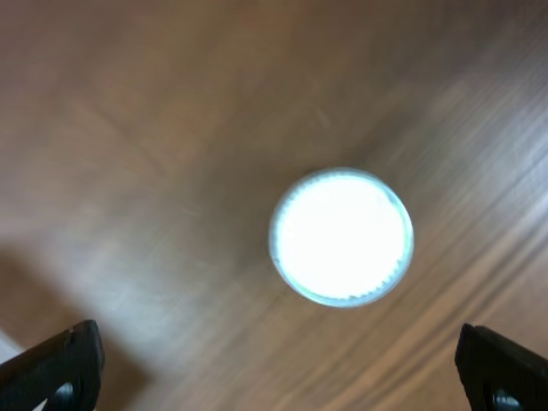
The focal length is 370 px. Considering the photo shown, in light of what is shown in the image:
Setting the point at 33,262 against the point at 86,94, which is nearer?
the point at 86,94

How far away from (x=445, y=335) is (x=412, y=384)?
0.052 metres

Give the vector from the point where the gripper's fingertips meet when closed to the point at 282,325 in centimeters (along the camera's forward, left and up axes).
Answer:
(21.6, -0.4, -6.6)

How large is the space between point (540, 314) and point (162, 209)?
1.057ft

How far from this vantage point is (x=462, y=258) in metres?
0.293

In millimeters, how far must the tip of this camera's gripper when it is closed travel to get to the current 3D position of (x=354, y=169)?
212

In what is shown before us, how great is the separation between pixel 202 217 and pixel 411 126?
17.9cm

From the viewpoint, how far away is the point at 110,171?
302mm

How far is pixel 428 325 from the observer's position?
0.303 metres

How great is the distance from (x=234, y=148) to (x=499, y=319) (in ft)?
0.847

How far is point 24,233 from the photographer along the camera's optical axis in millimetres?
314

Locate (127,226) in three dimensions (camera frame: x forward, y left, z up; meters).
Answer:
(0.307, 0.119, -0.017)

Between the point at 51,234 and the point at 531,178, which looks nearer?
the point at 531,178

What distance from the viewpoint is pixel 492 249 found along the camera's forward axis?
0.290 metres

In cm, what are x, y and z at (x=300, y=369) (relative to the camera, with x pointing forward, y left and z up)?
(31.5, -2.3, -14.0)

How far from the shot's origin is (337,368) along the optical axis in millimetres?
313

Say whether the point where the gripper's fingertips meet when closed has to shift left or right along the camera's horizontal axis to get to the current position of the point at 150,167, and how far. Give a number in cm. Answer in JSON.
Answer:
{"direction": "left", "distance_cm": 10.2}

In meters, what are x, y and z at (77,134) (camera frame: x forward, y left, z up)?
(0.299, 0.156, 0.057)

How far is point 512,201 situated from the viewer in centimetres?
28.3

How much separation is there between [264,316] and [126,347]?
0.123m

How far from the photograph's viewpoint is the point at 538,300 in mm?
293

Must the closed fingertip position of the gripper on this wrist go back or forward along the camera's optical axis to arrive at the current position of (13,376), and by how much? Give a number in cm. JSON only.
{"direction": "back", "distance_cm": 2.8}

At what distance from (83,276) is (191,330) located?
0.330 feet

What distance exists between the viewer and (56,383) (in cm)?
7.8
